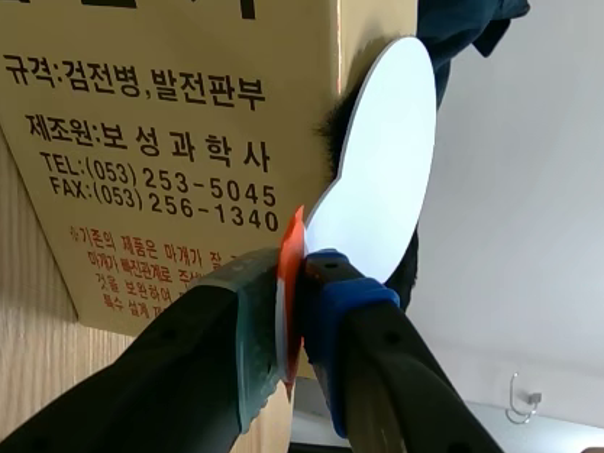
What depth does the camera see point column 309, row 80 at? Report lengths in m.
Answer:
0.128 m
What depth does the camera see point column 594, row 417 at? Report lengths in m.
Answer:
2.189 m
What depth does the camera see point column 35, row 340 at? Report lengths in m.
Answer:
0.198 m
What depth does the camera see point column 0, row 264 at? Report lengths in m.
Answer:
0.181 m
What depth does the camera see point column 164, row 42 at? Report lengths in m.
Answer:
0.135 m
